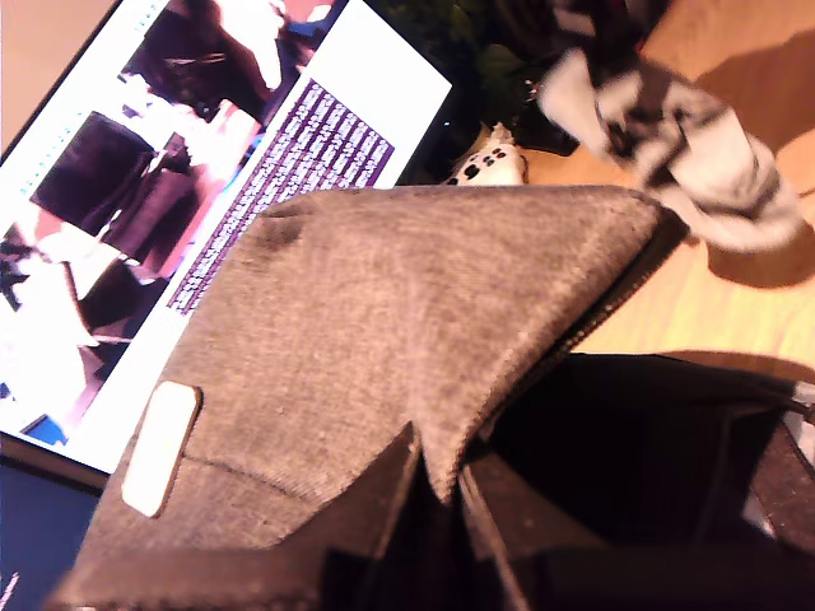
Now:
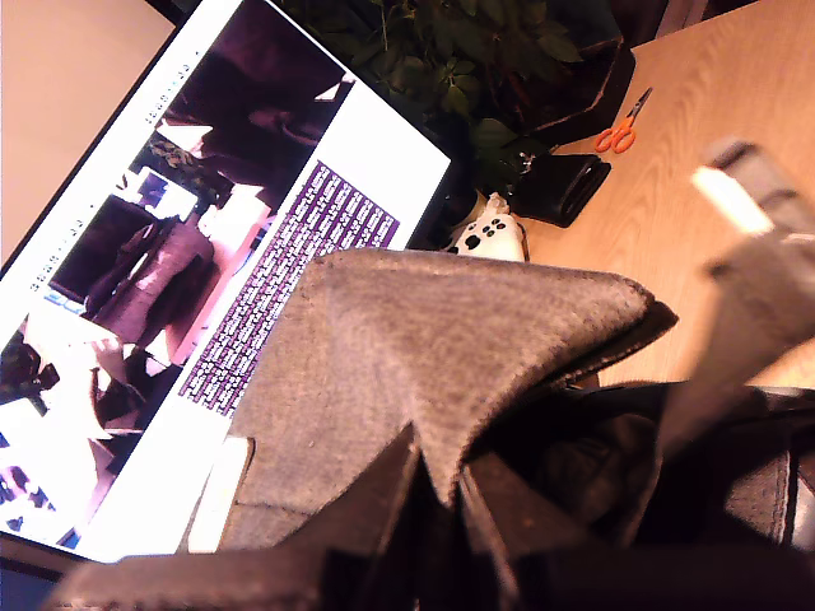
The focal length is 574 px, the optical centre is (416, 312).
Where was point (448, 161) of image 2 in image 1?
[450, 85]
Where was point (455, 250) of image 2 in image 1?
[454, 181]
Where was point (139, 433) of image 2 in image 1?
[127, 342]
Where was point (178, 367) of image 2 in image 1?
[166, 280]
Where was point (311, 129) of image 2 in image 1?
[303, 45]
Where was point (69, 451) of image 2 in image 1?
[58, 354]
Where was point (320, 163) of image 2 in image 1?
[312, 81]
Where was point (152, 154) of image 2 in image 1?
[139, 64]
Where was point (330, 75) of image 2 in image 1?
out of view
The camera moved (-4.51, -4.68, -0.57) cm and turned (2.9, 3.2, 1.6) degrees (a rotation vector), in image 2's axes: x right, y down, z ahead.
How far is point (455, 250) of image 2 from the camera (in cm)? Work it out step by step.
Match in image 1: (454, 181)
Lens distortion: small
Without the rotation = (454, 181) rotated by (-2.9, -3.2, -1.6) degrees = (418, 211)
Parallax in y = 211 − 250 = -39 px
Pixels from centre = 211 − 312 = -101 px
Depth = (focal length × move down − pixels from centre × move ahead) / parallax = (574 × (-4.68) − (-101) × (-0.57)) / (-39) = (-2686.32 − 57.57) / (-39) = -2743.89 / (-39) = 70.4 cm
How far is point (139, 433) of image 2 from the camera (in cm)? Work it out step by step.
Match in image 1: (127, 342)
Lens distortion: small
Without the rotation = (127, 342) rotated by (-2.9, -3.2, -1.6) degrees = (86, 381)
Parallax in x = 86 − 139 = -53 px
Pixels from centre = 86 − 416 = -330 px
Depth = (focal length × move right − pixels from centre × move ahead) / parallax = (574 × (-4.51) − (-330) × (-0.57)) / (-53) = (-2588.74 − 188.1) / (-53) = -2776.84 / (-53) = 52.4 cm
